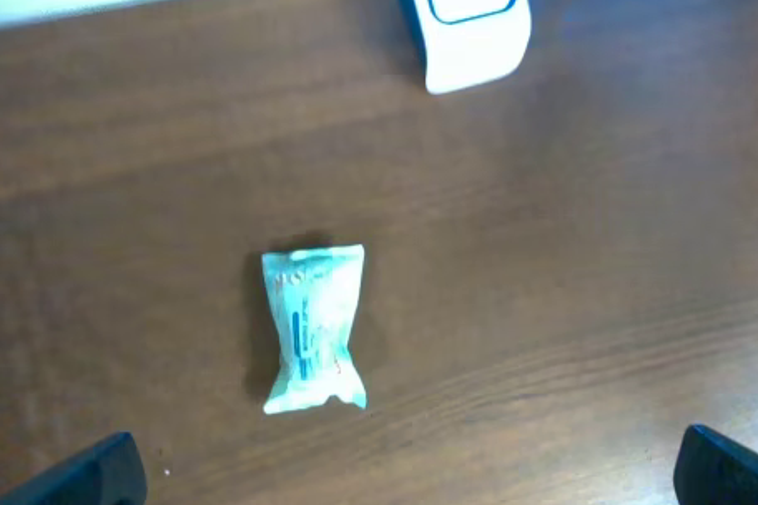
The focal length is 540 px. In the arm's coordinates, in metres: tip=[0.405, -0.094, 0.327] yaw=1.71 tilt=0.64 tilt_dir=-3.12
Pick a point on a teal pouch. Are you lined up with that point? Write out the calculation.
Teal pouch: pixel (315, 274)
Spot straight below the gripper: (374, 388)
Gap right in the image: about -0.047 m
Gap up in the image: about 0.083 m
Image right, in the arm's axes = (cos(yaw), sin(yaw)) = (cos(1.71), sin(1.71)) = (-0.139, 0.990)
Image up, in the arm's axes = (-sin(yaw), cos(yaw)) = (-0.990, -0.139)
Move = gap right * image right + gap up * image up = -0.047 * (-0.139, 0.990) + 0.083 * (-0.990, -0.139) = (-0.076, -0.058) m
New position = tip + move = (0.405, -0.094) + (-0.076, -0.058) = (0.329, -0.152) m
Length of the move = sqrt((-0.076)^2 + (-0.058)^2) = 0.096 m
Lined up (within 0.02 m)? 0.096 >= 0.02, so no
